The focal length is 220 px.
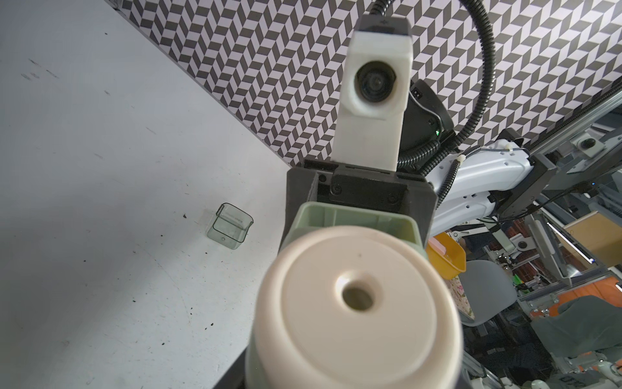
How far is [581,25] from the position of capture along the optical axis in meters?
0.432

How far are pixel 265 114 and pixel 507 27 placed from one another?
1.903 ft

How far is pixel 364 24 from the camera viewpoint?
0.367 feet

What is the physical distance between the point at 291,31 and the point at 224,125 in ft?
0.880

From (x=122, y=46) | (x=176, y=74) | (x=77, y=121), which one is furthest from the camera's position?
(x=176, y=74)

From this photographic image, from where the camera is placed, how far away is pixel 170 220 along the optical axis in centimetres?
32.0

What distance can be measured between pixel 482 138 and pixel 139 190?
74.0 cm

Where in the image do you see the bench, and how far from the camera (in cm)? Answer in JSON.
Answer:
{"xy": [101, 168], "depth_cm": 29.6}

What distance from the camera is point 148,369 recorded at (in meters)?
0.220

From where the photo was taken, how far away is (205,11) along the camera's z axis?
0.534 metres

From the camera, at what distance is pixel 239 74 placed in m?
0.584

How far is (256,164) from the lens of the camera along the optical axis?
55.5 centimetres

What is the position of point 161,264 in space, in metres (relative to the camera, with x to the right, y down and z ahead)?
(-0.210, 0.073, 0.280)

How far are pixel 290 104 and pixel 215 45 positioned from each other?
0.232 metres

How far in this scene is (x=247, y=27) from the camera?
0.530 metres

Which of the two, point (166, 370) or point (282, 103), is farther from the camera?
point (282, 103)

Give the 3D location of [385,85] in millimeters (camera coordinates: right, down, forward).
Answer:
(34, -61, 121)

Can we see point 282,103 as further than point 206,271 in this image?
Yes
